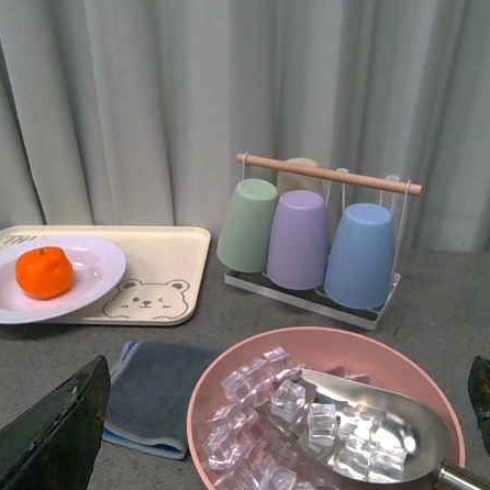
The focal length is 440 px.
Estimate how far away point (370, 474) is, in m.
0.293
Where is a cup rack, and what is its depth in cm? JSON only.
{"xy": [313, 301], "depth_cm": 59.5}
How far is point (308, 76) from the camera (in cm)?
64.1
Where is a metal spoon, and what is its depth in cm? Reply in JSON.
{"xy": [413, 425], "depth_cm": 31.2}
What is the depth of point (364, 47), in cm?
63.4
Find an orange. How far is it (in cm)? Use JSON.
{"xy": [44, 268], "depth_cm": 59.0}
